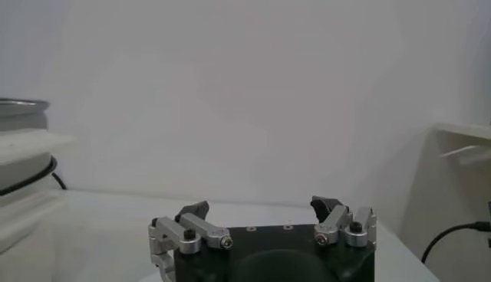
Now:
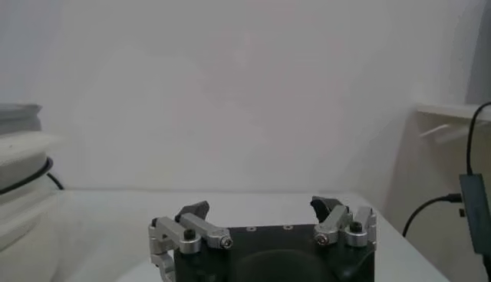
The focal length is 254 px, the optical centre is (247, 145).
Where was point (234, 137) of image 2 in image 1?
[245, 146]
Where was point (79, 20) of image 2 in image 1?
[96, 19]
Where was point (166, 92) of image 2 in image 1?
[178, 96]
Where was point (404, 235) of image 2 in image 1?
[423, 261]
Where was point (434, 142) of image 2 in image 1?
[458, 164]
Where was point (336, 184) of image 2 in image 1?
[349, 202]
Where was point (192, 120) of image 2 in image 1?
[203, 126]
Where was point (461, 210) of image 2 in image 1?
[489, 240]
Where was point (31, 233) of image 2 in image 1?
[27, 238]
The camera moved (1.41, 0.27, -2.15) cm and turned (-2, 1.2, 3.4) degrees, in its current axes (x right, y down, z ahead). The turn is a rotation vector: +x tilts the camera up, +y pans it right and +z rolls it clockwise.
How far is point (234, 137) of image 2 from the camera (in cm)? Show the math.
Match in image 1: (245, 146)
Lens distortion: small
Corrected for the turn = (245, 146) rotated by (2, -1.2, -3.4) degrees = (239, 137)
Parallax in x = 239 - 234 = 5 px, too small to triangulate
Depth by eye: about 58.6 cm
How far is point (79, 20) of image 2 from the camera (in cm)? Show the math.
Match in image 1: (96, 19)
Lens distortion: small
Corrected for the turn = (96, 19) rotated by (2, -1.2, -3.4) degrees = (78, 16)
Parallax in y = 16 - 20 = -4 px, too small to triangulate
Depth by eye: about 53.8 cm
